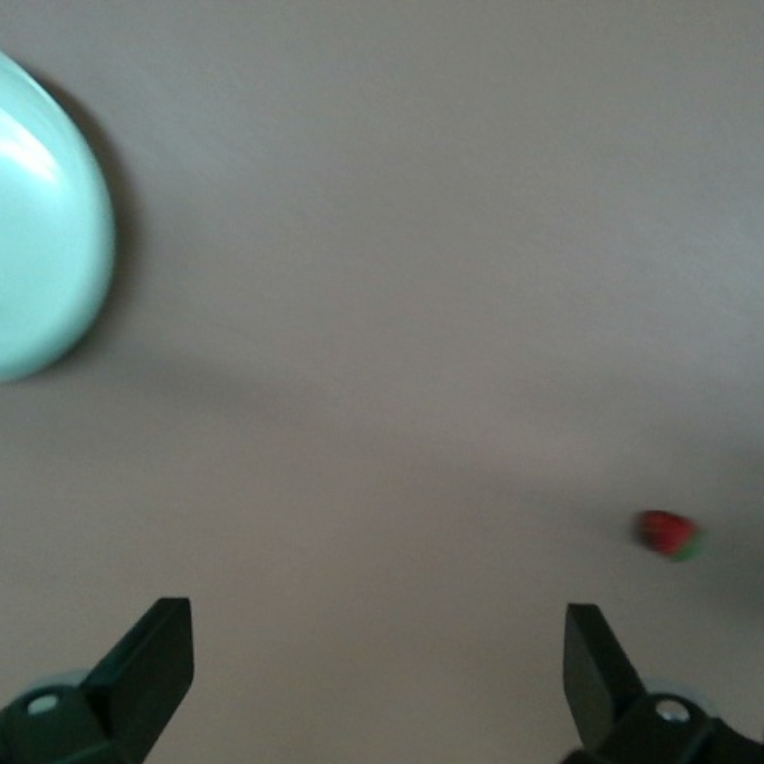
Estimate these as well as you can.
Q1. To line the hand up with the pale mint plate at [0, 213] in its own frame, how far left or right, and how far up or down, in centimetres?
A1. To center the pale mint plate at [0, 213] on the tool axis, the gripper moves 25.0 centimetres left and 15.8 centimetres up.

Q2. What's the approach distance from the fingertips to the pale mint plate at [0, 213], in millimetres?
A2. Along where the gripper points, the separation between its tips and the pale mint plate at [0, 213] is 241 millimetres.

